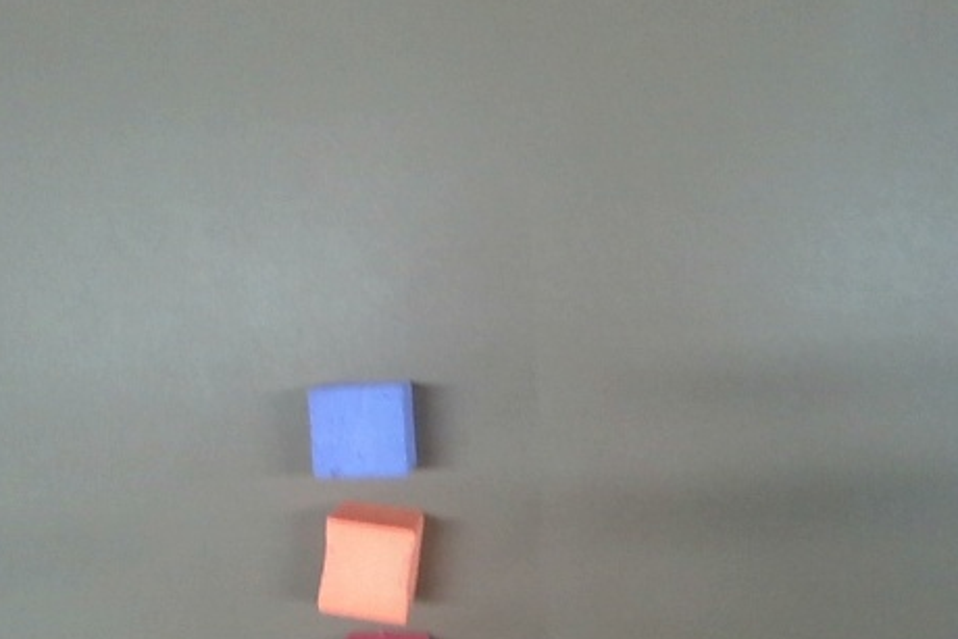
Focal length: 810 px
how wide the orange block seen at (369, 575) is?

~6.3 cm

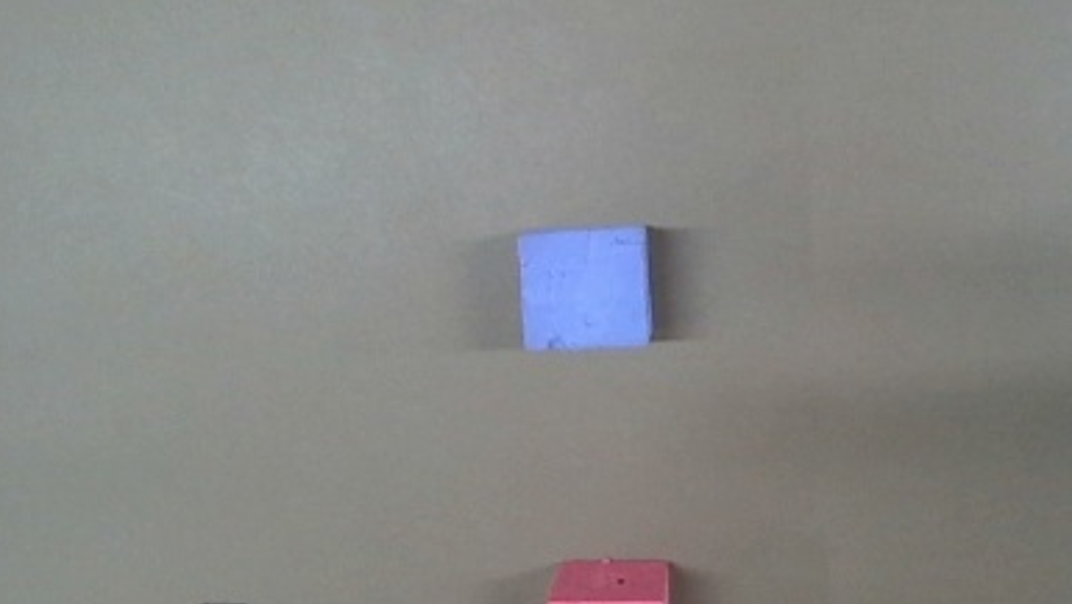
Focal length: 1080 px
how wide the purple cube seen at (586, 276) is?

~6.3 cm

